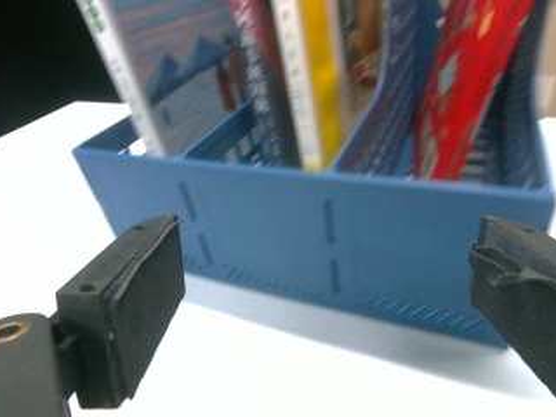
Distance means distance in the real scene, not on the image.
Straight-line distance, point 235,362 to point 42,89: 144.7 centimeters.
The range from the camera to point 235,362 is 20.0 centimeters.
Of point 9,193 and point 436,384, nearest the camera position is point 436,384.
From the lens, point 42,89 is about 131.4 centimeters away.
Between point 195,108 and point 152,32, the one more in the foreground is point 152,32.
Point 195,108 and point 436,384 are 23.7 centimeters apart.
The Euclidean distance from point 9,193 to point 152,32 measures 26.8 centimeters.
